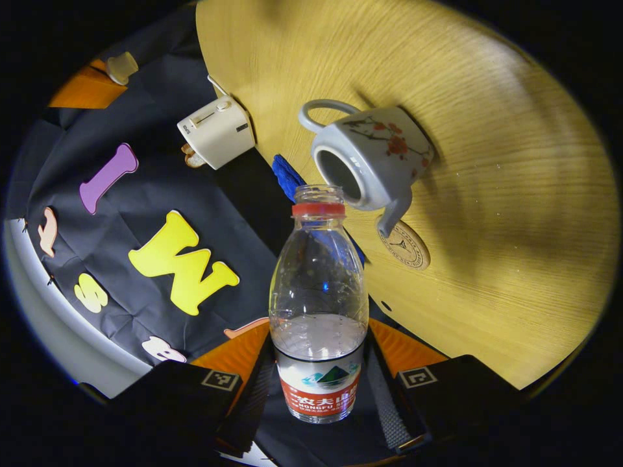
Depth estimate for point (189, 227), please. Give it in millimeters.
about 587 millimeters
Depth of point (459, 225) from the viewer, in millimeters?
about 129 millimeters
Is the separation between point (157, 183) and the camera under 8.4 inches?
no
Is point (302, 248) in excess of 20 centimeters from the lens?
no
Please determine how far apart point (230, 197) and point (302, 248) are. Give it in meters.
about 0.574 meters
